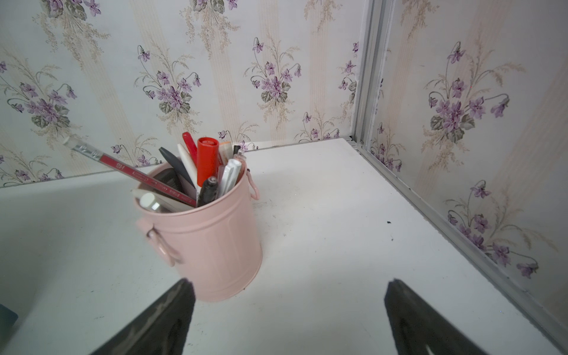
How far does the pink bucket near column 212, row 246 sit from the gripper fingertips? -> 3.7 inches
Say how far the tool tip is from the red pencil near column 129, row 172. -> 5.5 inches
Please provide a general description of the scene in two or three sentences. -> A container filled with pens, markers and similar items stands on a white surface. Behind it and to the right are walls covered in floral wallpaper with vertical stripes. Two dark gripper fingers are visible at the bottom edge of the photo.
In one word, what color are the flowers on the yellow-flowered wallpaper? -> Purple
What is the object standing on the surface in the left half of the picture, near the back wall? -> A pink bucket-shaped pen holder
